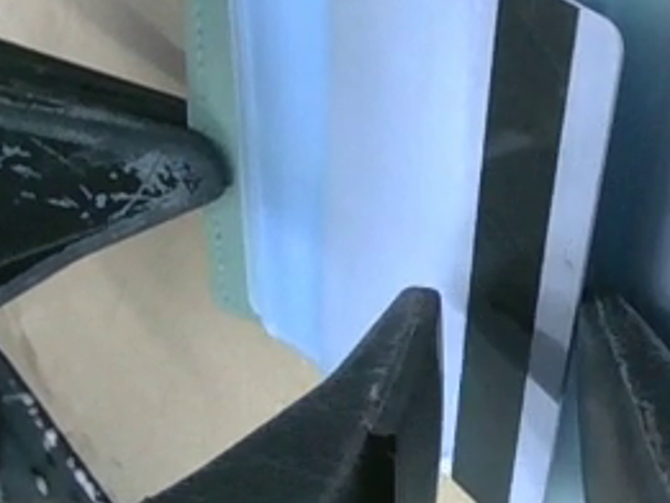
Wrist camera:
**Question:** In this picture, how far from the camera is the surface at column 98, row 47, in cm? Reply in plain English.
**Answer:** Estimated at 25.7 cm.

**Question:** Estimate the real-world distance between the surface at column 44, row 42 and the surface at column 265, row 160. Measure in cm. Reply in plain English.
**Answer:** That's roughly 11.6 cm.

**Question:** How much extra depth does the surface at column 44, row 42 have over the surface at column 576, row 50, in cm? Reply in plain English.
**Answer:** That's about 15.8 cm.

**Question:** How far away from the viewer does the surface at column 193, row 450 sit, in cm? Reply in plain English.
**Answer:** 29.9 cm from the camera.

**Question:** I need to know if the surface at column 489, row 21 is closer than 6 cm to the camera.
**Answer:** No.

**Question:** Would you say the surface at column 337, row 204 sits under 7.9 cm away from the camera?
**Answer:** No.

